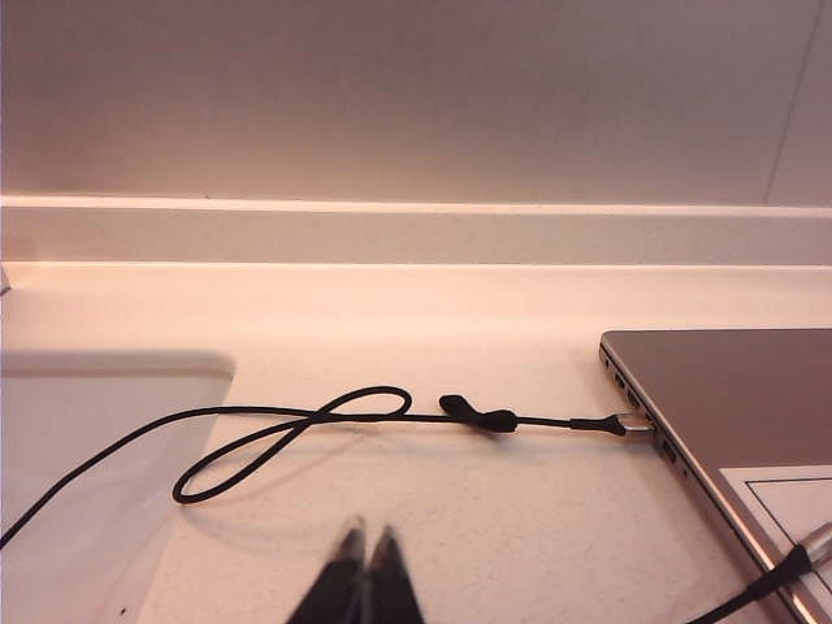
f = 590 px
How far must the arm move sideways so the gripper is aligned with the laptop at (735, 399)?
To line the gripper up with the laptop at (735, 399), it needs to move 16.9 cm right.
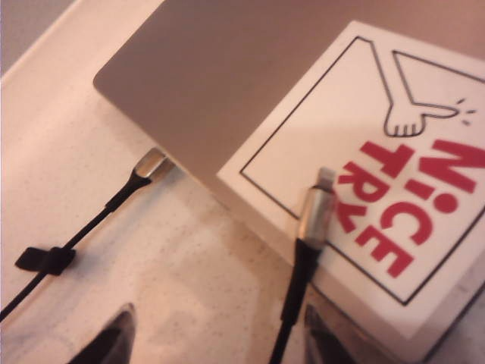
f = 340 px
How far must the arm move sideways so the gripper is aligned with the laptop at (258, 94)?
To line the gripper up with the laptop at (258, 94), it needs to move 1.3 cm right.
